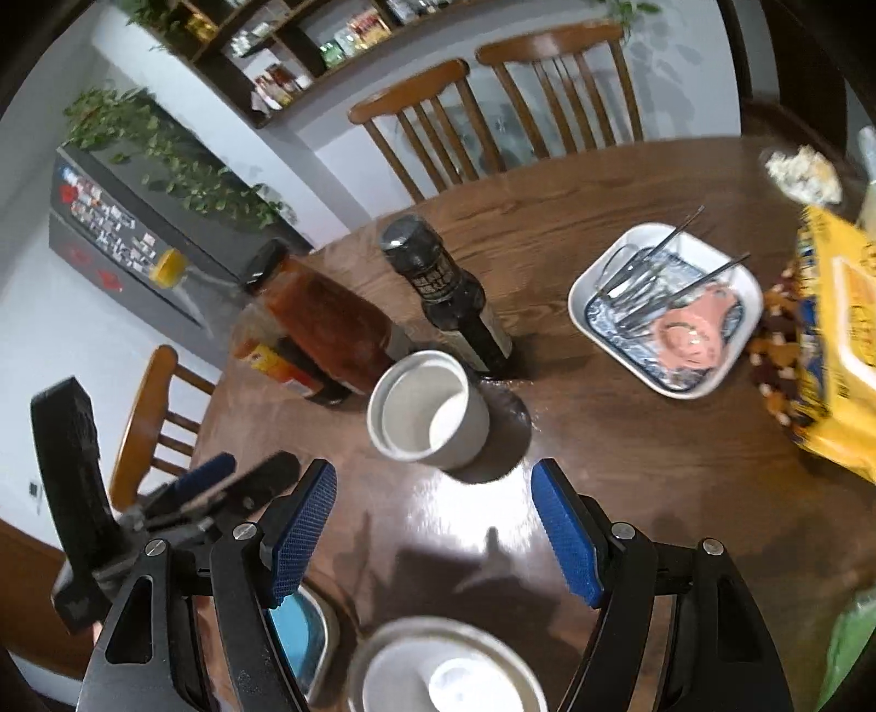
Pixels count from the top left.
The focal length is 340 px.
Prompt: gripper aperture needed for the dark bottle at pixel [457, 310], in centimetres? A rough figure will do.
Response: 4 centimetres

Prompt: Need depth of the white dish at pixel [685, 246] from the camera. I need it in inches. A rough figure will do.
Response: 9 inches

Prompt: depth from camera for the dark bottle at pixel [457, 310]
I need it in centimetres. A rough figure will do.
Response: 22 centimetres

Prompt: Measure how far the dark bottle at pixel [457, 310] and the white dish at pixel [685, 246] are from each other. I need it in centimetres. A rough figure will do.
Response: 23 centimetres

